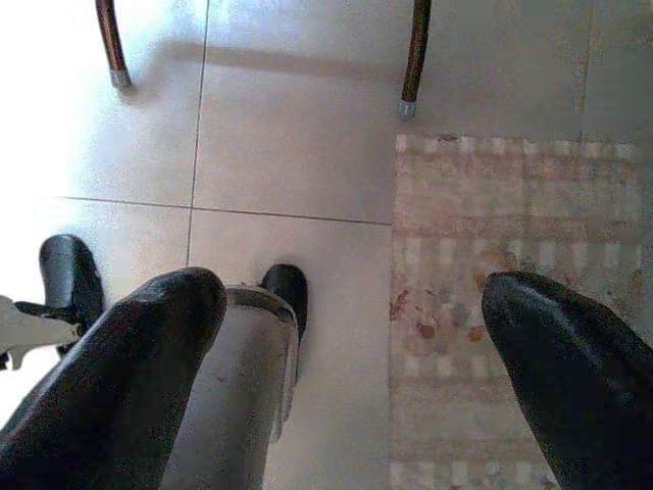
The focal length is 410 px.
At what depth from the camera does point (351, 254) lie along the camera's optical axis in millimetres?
613

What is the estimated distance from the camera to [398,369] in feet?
2.036

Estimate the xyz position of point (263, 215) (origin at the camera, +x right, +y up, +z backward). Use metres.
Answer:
(-0.092, 0.036, -0.602)

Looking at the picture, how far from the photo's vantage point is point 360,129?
0.609 meters

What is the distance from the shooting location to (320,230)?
1.995 feet

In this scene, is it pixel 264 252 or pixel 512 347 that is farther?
pixel 264 252

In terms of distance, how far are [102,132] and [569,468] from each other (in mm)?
661

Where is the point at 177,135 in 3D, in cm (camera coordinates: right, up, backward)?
(-21.7, 15.2, -59.4)

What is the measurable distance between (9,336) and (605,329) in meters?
0.532

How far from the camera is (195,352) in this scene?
88mm

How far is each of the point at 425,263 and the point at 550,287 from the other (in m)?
0.553

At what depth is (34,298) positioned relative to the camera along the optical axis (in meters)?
0.583

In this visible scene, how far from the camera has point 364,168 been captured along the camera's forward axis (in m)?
0.611

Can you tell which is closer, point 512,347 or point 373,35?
point 512,347

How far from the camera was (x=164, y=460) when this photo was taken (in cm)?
7.6

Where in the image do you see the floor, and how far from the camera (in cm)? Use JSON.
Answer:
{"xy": [296, 153], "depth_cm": 60.3}

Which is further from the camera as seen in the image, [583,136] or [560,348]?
[583,136]

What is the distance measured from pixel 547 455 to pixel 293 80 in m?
0.597
